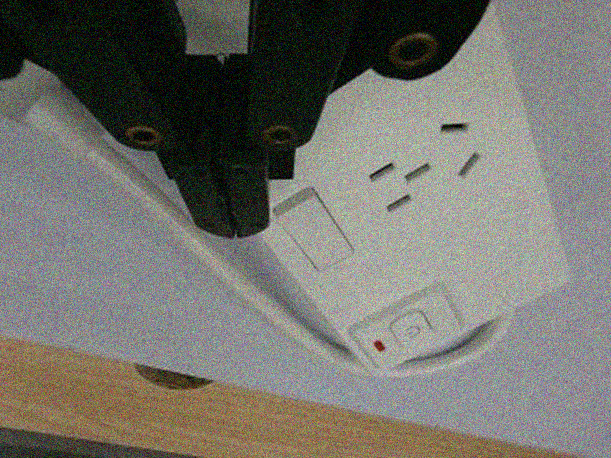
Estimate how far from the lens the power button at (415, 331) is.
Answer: About 15.8 cm from the camera.
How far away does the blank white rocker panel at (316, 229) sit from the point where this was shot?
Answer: The blank white rocker panel at (316, 229) sits about 12.9 cm away.
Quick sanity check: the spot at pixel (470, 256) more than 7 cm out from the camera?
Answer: Yes.
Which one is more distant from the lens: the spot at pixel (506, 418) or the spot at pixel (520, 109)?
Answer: Looks like the spot at pixel (506, 418).
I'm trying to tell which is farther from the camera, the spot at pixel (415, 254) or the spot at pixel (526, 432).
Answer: The spot at pixel (526, 432) is further away.
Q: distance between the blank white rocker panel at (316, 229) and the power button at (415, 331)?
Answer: Straight line: 6.1 cm.
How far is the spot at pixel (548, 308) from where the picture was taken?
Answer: I'd estimate 20.5 cm.
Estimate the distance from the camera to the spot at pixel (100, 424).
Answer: Estimated at 23.5 cm.
